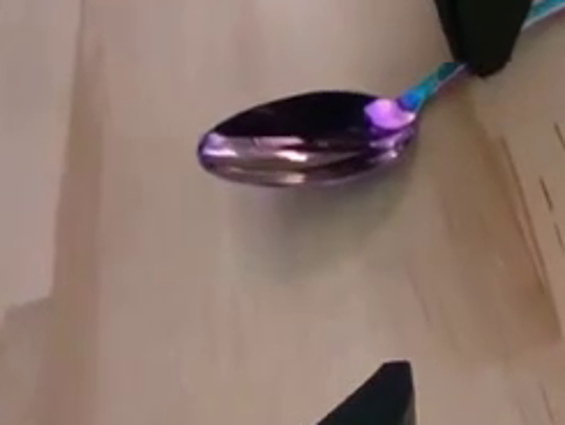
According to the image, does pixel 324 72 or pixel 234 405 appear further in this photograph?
pixel 324 72

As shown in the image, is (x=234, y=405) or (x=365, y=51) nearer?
(x=234, y=405)

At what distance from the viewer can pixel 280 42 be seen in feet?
0.946

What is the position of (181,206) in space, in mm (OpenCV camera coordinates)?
(-31, -1, 254)

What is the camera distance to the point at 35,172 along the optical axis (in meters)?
0.284

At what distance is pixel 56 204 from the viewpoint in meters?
0.271

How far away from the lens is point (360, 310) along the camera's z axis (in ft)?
0.689

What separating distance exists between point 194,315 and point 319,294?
0.037 meters

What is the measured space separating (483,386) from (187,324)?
0.088 meters

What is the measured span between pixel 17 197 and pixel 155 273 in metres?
0.068

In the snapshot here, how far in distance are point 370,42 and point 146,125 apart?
0.278 feet

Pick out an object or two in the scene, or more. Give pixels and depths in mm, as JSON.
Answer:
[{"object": "spoon", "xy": [305, 142], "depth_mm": 220}]

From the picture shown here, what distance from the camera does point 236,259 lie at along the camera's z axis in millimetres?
234

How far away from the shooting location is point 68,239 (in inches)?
10.24

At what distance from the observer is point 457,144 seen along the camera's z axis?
23.4cm

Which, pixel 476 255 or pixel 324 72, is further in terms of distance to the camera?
pixel 324 72

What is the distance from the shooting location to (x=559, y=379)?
0.588 feet

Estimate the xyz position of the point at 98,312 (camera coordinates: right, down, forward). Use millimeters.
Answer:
(-54, 30, 238)
